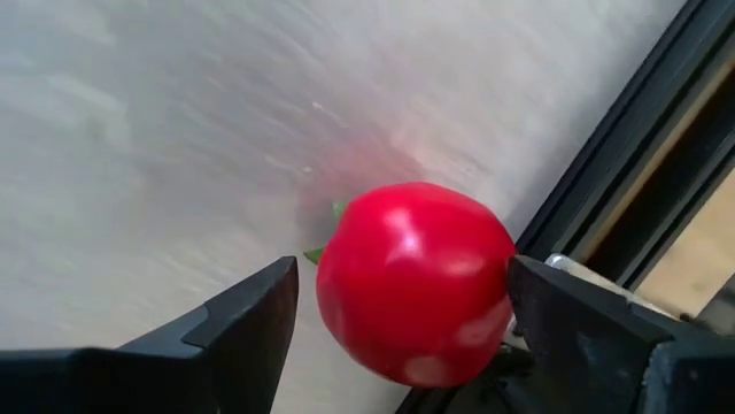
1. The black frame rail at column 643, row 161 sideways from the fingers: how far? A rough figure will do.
right by 12 cm
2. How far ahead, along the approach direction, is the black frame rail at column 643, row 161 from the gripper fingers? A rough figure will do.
8 cm
